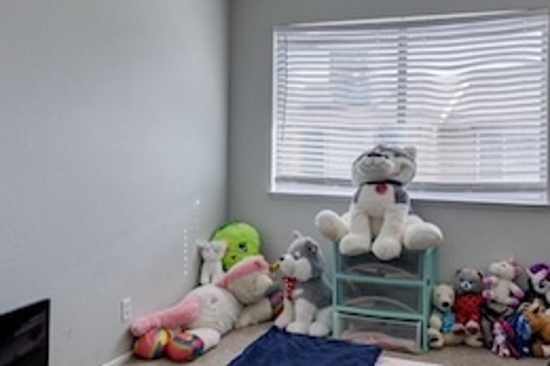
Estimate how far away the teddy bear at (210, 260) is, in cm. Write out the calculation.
Edges: (211, 239), (212, 284)
Physical size ≈ 29.7 cm
Size in pixels = √((212 - 211)² + (284 - 239)²) = 45 px
Focal length ≈ 610 px
Depth = focal length × physical size / size in pixels = 610 × 29.7 / 45 = 402.6 cm
